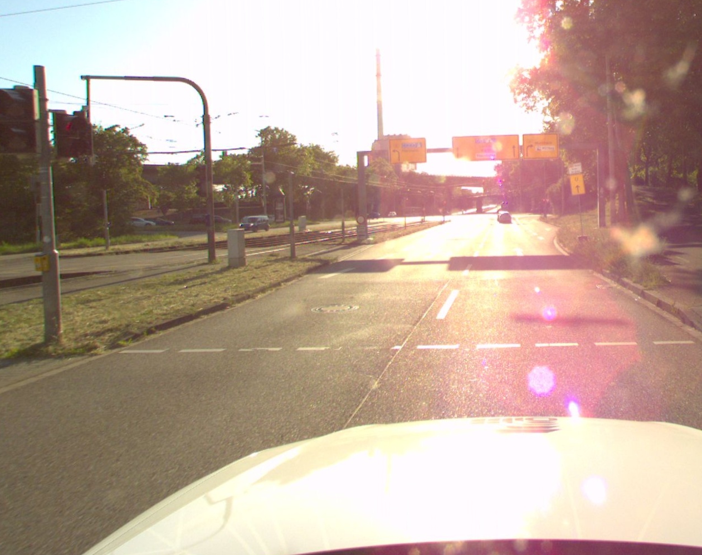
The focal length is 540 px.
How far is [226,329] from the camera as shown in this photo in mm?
8388

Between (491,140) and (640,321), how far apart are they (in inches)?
1152

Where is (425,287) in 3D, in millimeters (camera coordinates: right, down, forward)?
(1657, 227, 11572)

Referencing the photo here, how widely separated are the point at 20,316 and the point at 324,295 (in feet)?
15.4

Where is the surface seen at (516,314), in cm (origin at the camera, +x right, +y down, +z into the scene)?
(252, 58, 795)

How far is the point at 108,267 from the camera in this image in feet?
76.7

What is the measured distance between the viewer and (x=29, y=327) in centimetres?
946

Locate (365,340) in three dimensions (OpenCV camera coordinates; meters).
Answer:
(0.26, 0.76, 6.97)

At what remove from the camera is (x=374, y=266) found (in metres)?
18.0

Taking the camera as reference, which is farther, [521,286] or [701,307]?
[521,286]

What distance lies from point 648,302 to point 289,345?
219 inches

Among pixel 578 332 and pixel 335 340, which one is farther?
pixel 335 340

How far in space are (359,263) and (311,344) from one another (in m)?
12.6

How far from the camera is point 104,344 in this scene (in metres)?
7.83

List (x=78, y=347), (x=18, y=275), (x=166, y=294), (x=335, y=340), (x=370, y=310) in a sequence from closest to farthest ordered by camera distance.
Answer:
(x=335, y=340) < (x=78, y=347) < (x=370, y=310) < (x=166, y=294) < (x=18, y=275)

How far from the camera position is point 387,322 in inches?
317

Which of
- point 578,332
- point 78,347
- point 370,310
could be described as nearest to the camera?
point 578,332

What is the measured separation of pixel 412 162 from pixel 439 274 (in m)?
22.9

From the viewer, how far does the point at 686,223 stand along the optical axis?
28803 millimetres

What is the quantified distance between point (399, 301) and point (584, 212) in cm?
6362

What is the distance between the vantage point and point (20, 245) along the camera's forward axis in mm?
48680

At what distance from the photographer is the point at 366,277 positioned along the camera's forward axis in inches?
564

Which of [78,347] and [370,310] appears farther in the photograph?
[370,310]
